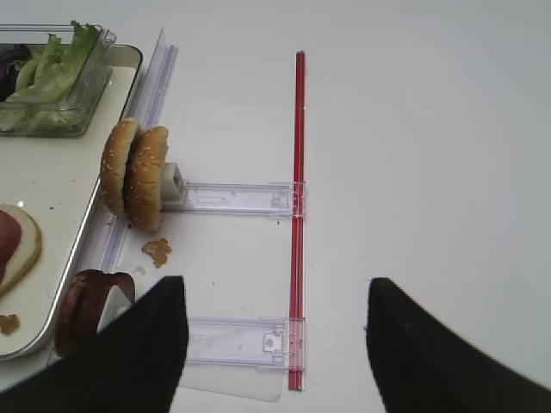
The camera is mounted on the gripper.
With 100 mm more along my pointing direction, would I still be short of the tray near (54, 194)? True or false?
True
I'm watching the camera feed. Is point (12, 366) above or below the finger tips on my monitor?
Below
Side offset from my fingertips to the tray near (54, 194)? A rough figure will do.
Left 205 mm
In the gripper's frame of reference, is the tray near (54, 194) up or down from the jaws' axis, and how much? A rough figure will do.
Down 70 mm
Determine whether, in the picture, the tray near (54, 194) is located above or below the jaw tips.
Above
